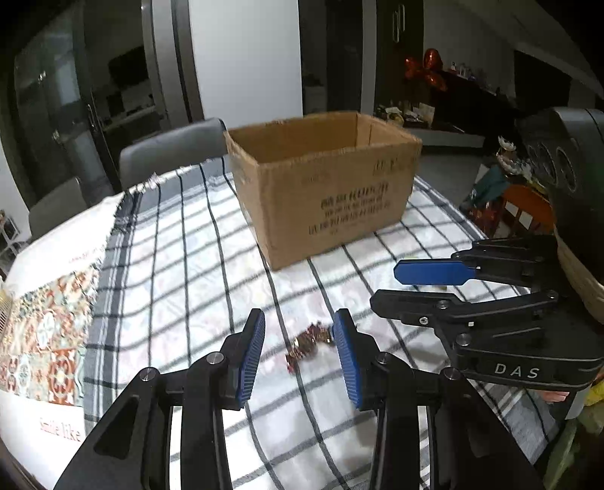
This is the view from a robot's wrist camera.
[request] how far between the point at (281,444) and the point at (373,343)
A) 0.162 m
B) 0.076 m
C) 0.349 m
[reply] A
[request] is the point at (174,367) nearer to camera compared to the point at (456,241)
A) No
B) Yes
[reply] B
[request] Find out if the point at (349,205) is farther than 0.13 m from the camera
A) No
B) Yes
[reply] B
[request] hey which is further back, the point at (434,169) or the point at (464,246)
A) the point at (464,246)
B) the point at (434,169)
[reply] B
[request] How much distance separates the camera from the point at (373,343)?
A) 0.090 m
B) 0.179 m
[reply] A
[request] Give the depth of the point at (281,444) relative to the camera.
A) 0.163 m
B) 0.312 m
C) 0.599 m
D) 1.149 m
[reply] A
